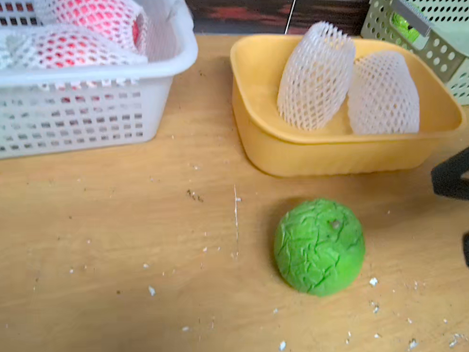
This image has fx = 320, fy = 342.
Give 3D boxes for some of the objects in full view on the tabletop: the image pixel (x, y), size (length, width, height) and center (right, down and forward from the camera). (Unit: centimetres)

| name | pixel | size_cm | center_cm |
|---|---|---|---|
| green ball | [320, 248] | [5.9, 5.5, 5.9] | [6.0, 6.1, 24.7] |

